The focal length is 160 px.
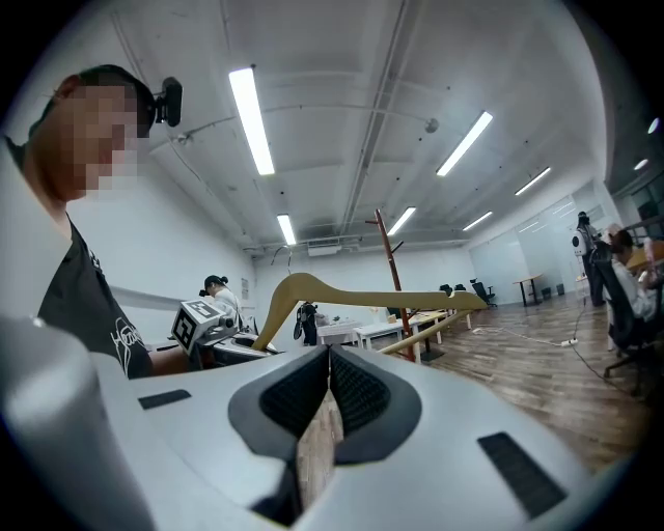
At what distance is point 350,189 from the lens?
2.978 meters

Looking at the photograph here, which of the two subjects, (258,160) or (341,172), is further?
(341,172)

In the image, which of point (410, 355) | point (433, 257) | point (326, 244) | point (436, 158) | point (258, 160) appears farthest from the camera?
point (433, 257)

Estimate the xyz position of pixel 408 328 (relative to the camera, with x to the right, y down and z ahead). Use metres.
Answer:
(0.408, 0.329, 0.765)

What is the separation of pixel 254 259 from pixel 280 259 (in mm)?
834

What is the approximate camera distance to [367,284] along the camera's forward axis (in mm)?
4638

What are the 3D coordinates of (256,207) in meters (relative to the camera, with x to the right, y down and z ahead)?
(-1.514, -1.188, 2.866)

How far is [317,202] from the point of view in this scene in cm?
322.6

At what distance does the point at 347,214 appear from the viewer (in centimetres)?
363.6

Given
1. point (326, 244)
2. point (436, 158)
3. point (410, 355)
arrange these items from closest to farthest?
point (410, 355)
point (436, 158)
point (326, 244)

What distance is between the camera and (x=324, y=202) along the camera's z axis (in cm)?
326.4

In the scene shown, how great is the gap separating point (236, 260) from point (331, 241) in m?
2.546

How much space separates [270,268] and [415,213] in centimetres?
473.3

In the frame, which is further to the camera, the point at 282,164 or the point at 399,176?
the point at 399,176

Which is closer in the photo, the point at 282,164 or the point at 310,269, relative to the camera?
the point at 282,164

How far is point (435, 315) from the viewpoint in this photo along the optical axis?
2.257 meters

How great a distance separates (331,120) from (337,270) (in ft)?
12.050

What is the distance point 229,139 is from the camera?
4.836 ft

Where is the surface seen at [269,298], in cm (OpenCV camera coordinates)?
(-182.6, 90.2, 432.6)

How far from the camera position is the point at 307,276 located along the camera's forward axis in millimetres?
232

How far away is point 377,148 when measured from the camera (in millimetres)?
2252

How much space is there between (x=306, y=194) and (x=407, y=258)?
3809 mm

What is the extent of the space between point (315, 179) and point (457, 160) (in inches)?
90.20
